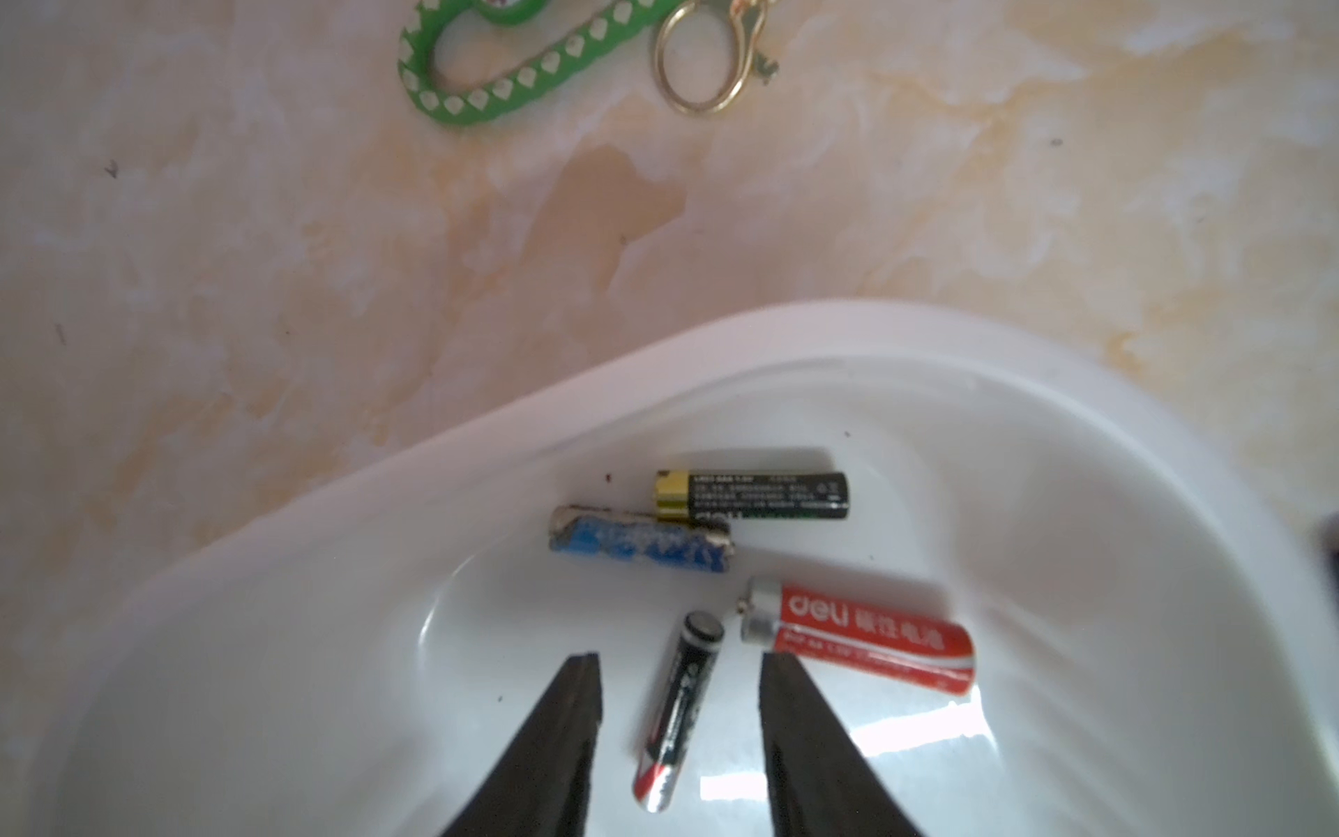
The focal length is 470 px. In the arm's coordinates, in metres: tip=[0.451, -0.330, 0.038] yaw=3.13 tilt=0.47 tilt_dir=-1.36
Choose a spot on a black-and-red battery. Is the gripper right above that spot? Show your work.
Black-and-red battery: pixel (676, 710)
Where the gripper would land: (684, 635)
Offset right in the picture ≈ -0.002 m
Offset up in the picture ≈ -0.017 m
Picture right, in the arm's axes = (cos(yaw), sin(yaw)) = (cos(3.13), sin(3.13)) = (-1.000, 0.012)
Picture up, in the arm's axes = (-sin(yaw), cos(yaw)) = (-0.012, -1.000)
Move = offset right × picture right + offset up × picture up = -0.002 × (-1.000, 0.012) + (-0.017) × (-0.012, -1.000) = (0.002, 0.017) m
New position = tip + move = (0.451, -0.330) + (0.002, 0.017) = (0.453, -0.313) m
Length of the move = √(0.002² + 0.017²) = 0.017 m
Lined up (within 0.02 m)? 0.017 < 0.02, so yes
